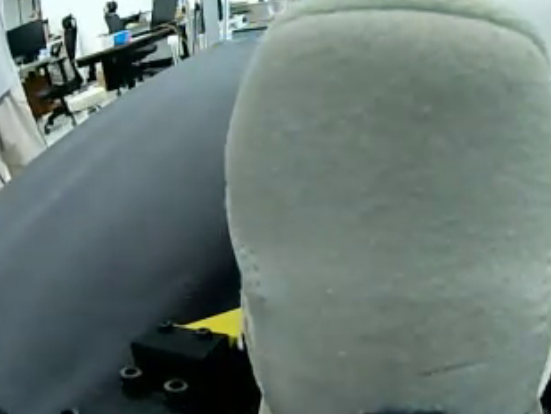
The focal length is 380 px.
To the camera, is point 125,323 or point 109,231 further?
point 109,231

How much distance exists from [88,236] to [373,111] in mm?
237

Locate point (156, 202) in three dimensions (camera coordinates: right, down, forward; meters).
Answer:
(-0.085, -0.001, 0.256)

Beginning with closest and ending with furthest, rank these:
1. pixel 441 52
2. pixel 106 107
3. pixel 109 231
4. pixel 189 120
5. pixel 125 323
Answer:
pixel 441 52 < pixel 125 323 < pixel 109 231 < pixel 189 120 < pixel 106 107

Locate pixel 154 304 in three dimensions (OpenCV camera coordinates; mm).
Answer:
(-62, 47, 174)

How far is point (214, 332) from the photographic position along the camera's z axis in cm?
9.5

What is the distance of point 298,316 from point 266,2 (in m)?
4.537

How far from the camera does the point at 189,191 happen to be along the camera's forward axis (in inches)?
10.26

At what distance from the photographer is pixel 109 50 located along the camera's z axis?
162.8cm

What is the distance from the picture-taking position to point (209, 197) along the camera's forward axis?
0.250 metres

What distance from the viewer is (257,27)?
1230mm

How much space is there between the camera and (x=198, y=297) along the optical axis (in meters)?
0.173

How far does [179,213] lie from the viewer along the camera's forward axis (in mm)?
239

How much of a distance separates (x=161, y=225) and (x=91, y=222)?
0.214ft

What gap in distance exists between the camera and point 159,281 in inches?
7.38

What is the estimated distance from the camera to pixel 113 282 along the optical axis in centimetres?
19.2

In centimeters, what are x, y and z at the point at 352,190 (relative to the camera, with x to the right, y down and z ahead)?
(1.1, -0.2, 5.4)

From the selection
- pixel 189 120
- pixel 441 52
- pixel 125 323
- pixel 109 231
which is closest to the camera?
pixel 441 52

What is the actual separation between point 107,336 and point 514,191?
0.176m

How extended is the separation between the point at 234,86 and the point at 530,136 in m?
0.484

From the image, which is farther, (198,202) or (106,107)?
(106,107)

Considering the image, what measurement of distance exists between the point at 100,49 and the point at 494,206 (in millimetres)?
2073

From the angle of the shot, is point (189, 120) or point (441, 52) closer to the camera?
point (441, 52)
